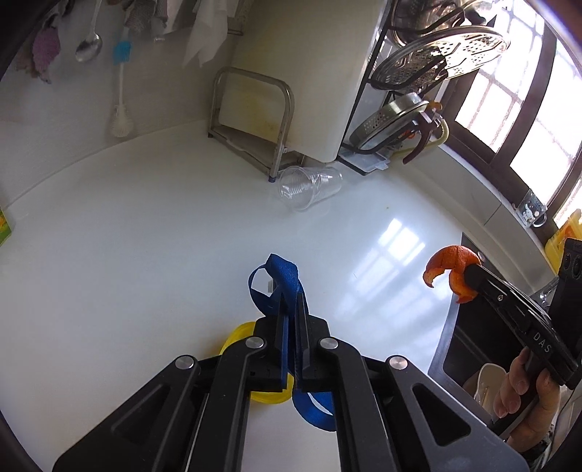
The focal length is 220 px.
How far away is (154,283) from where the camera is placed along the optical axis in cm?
20.6

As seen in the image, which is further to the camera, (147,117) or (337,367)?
(147,117)

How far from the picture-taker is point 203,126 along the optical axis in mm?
420

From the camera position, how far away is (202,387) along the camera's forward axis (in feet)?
0.206

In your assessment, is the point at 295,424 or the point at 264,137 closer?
the point at 295,424

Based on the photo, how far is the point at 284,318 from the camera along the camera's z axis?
9.7 cm

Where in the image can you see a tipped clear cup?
[309,187]

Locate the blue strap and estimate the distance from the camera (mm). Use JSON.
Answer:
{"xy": [282, 278], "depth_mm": 112}

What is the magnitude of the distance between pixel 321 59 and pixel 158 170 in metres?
0.317

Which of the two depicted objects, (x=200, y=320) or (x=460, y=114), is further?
(x=460, y=114)

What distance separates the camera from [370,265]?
0.999 feet

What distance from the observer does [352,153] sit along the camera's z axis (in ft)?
1.317

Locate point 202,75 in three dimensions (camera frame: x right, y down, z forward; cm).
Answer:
(-17.5, -33.0, 32.2)

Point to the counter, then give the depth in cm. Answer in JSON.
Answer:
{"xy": [127, 236], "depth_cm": 23.0}

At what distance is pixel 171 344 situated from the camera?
17.2 cm

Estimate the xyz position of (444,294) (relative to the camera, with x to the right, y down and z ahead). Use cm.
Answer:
(26.1, 8.8, 30.8)

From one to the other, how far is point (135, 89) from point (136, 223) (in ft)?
0.819

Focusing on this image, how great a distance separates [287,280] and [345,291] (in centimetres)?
17.4

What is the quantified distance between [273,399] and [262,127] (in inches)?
14.69

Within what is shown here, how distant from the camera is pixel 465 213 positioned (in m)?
0.490
